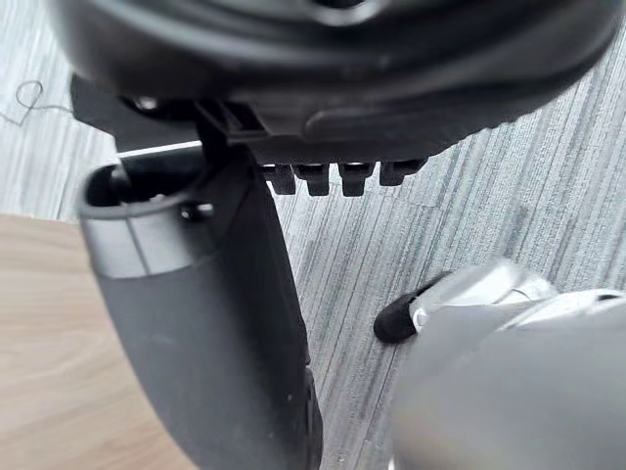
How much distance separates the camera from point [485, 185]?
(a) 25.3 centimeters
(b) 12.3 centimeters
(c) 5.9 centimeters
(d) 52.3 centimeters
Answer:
(d)
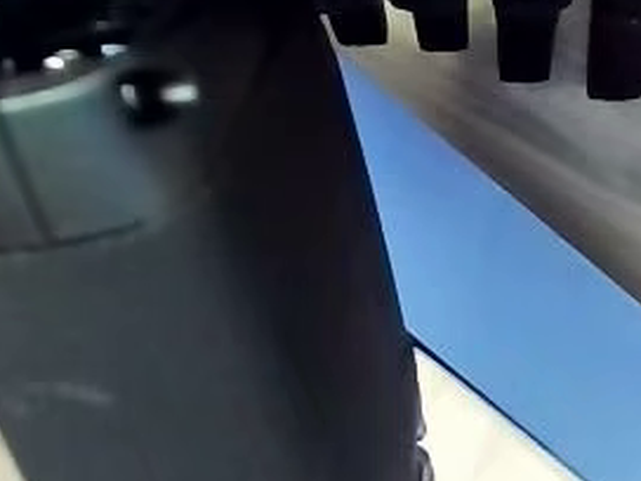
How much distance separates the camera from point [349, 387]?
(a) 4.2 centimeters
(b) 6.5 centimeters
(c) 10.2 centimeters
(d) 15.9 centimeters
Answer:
(b)
